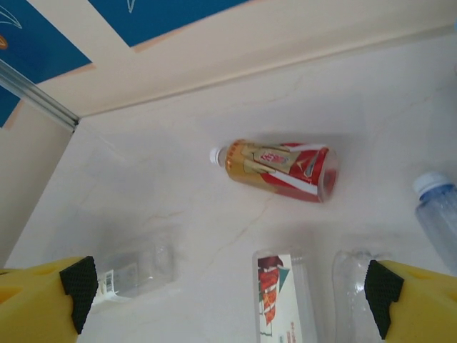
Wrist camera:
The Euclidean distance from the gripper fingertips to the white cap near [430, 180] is 27.8 cm.
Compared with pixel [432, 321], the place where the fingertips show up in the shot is higher.
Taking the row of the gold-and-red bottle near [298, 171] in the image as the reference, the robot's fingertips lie below it.
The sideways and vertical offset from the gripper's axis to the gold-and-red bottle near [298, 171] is 8.1 cm to the right and 7.6 cm down.
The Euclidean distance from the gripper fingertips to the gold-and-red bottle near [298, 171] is 25.2 cm.
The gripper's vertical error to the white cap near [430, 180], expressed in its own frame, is 6.2 cm down.
